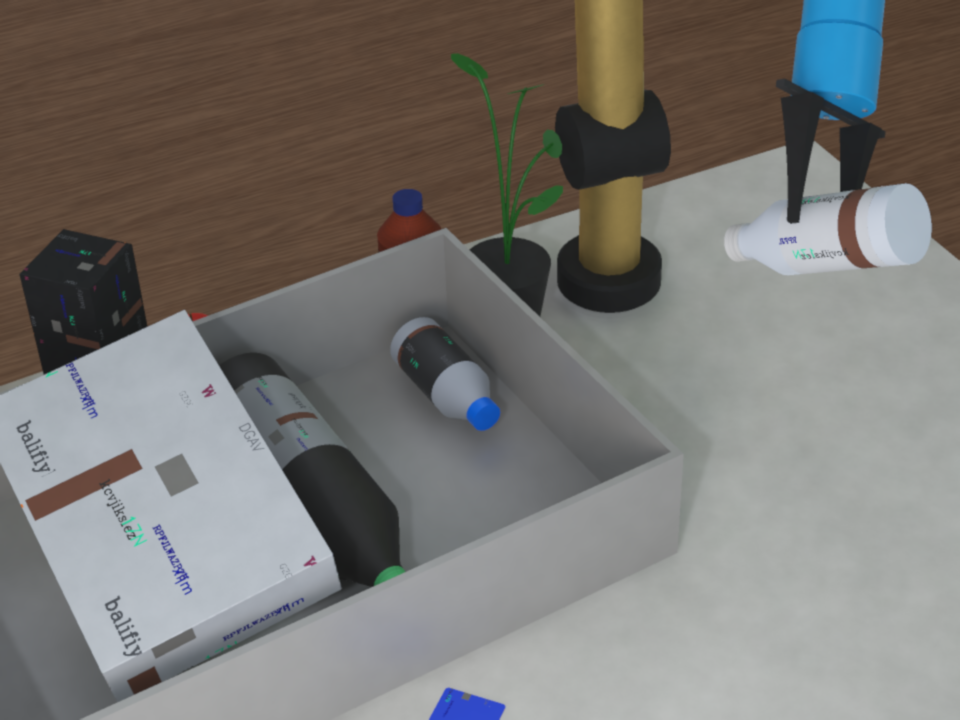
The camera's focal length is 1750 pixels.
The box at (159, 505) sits 1.4 meters from the camera.
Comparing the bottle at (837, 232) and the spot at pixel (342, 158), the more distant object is the spot at pixel (342, 158).
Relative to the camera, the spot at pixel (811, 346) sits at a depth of 1.8 meters.
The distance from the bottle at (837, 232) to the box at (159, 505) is 0.6 meters.
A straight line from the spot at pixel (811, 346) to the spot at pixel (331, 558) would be 0.6 meters long.
